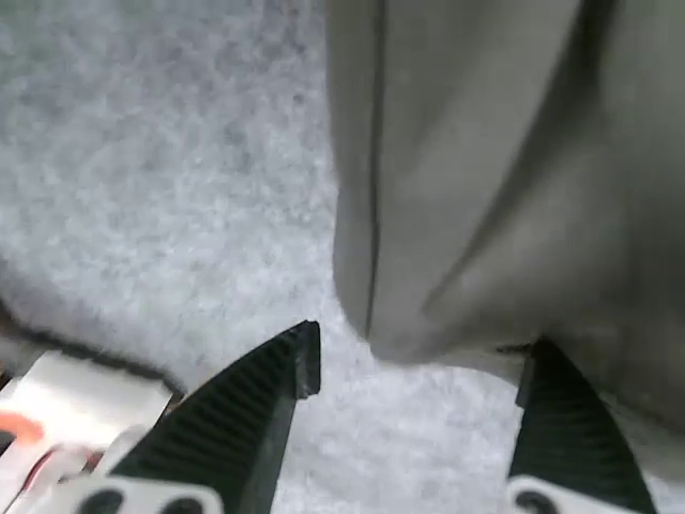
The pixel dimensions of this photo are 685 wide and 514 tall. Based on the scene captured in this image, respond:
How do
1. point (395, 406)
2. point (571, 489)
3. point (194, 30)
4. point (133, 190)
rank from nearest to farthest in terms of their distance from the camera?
point (571, 489), point (194, 30), point (133, 190), point (395, 406)

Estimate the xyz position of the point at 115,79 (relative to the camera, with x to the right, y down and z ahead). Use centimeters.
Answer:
(-5.9, -4.4, 12.0)

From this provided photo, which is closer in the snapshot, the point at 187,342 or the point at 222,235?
the point at 222,235

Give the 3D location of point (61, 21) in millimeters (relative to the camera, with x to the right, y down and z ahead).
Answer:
(-69, -55, 113)

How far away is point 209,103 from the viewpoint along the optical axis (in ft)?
0.388

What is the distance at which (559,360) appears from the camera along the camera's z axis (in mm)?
112

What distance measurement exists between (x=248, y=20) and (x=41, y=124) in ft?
0.233

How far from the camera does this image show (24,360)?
0.676ft

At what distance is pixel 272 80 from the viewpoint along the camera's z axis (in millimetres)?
111

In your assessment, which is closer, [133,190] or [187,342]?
[133,190]

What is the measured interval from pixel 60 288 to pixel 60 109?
2.93 inches

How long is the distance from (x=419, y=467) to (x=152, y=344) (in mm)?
117

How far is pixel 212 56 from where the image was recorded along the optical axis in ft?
0.364

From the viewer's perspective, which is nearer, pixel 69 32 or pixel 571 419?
pixel 571 419

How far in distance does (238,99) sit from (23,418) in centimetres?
17.9

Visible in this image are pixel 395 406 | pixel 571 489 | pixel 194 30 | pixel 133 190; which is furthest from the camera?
pixel 395 406

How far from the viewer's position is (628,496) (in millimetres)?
74

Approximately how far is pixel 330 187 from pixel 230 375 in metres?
0.052

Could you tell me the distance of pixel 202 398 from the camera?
0.098 meters

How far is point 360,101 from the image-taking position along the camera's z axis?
0.109 meters

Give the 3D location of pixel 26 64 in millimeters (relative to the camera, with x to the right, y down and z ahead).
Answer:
(-83, -49, 122)

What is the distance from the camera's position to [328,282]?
146mm

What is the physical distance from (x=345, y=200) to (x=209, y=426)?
64mm
